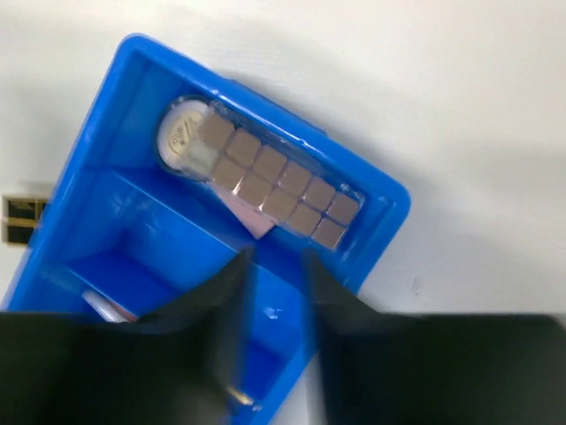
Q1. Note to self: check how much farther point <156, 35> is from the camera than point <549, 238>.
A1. The gap is 4.3 cm.

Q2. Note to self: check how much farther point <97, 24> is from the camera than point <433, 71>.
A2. The gap is 4.7 cm.

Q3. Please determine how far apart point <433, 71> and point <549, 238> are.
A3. Around 14.8 cm.

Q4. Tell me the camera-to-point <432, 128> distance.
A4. Around 25.8 cm.

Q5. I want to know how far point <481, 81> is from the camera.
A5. Depth: 24.9 cm.

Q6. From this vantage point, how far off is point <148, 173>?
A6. 27.7 cm or so.

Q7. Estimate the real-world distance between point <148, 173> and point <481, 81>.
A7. About 26.2 cm, straight-line.

